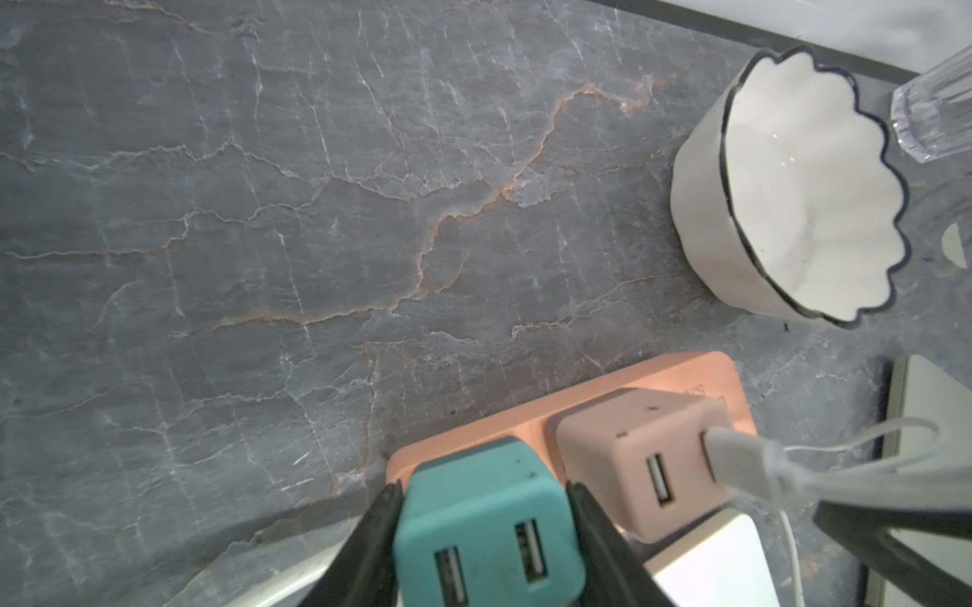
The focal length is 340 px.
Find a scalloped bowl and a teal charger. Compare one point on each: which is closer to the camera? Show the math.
Scalloped bowl: at (791, 197), depth ≈ 22.1 cm
Teal charger: at (524, 555), depth ≈ 6.7 cm
Depths: 6.7 < 22.1
Answer: teal charger
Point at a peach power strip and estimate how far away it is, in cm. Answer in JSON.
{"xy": [700, 374], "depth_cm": 15.0}
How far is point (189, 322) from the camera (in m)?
0.128
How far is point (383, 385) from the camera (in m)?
0.146
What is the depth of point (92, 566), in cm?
11.3
